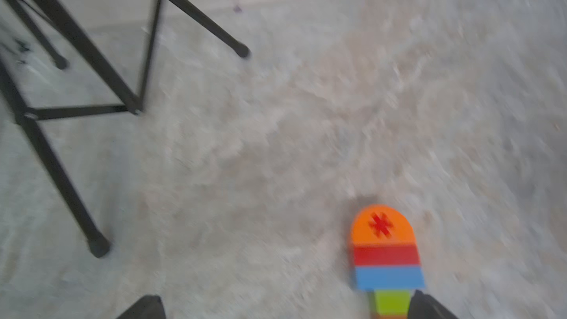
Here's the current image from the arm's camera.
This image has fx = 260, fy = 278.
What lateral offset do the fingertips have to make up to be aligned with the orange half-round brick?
Right 9.7 centimetres
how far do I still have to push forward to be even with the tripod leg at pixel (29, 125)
15.1 centimetres
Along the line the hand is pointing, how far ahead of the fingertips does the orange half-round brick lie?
15.2 centimetres
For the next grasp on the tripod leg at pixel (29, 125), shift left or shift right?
Left
